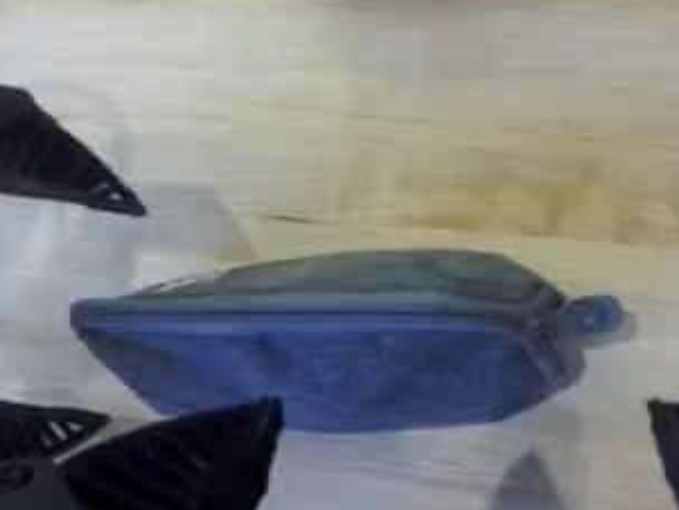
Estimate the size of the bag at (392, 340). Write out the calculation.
Actual span ≈ 24.9 cm
Endpoints: (92, 351), (615, 333)
Span in the image = √((615 - 92)² + (351 - 333)²) = 523 px
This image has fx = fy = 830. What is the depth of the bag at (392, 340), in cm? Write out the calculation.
Depth = focal length · actual span / span in the image = 830 · 24.9 / 523 = 39.5 cm
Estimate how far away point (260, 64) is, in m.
0.498
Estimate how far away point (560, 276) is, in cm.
42.7
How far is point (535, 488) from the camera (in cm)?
40.6
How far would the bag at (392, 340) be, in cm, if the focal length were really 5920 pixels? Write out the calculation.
Depth = focal length · actual span / span in the image = 5920 · 24.9 / 523 = 281.9 cm
